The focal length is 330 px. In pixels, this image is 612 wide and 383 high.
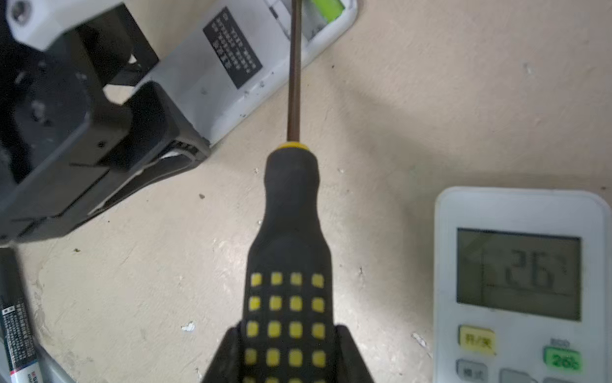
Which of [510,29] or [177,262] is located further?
[177,262]

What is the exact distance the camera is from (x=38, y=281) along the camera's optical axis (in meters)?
0.237

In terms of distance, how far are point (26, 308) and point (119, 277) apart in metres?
0.094

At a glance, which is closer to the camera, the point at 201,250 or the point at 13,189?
the point at 13,189

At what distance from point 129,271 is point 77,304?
0.053 metres

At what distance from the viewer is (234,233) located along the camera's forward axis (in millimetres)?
182

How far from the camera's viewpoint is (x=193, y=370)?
194mm

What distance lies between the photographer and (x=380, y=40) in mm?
153

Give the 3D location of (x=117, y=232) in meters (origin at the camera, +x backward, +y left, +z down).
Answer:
(-0.210, 0.122, 0.024)

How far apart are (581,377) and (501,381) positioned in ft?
0.078

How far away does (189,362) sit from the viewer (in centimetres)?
19.4

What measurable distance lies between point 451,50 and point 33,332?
31.8 centimetres

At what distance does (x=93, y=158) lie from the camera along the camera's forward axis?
89mm

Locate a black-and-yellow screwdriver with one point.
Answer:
(289, 239)

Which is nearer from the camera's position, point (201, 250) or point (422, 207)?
point (422, 207)

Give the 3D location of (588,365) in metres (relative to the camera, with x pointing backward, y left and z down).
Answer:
(-0.121, -0.093, 0.053)

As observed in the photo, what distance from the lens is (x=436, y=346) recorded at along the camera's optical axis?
0.450ft

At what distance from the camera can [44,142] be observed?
0.081m
